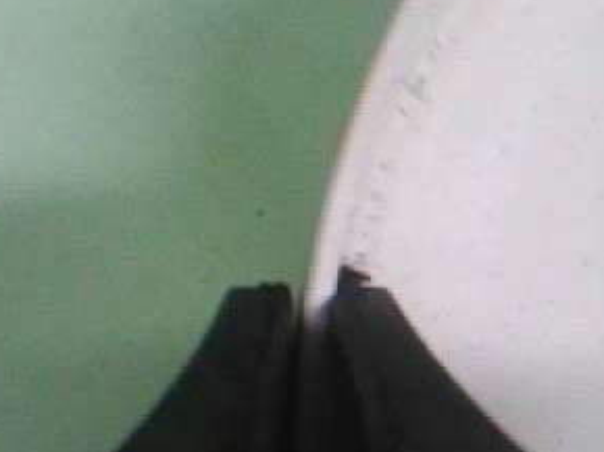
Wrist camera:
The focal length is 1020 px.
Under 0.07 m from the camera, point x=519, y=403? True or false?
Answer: False.
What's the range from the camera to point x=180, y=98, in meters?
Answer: Roughly 0.216 m.
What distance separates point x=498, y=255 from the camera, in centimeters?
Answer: Roughly 15.8 cm.
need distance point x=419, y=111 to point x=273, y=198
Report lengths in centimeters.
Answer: Roughly 8.2 cm.
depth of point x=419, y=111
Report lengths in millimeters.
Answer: Roughly 147 mm.
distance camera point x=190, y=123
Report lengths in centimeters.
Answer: Roughly 21.7 cm.
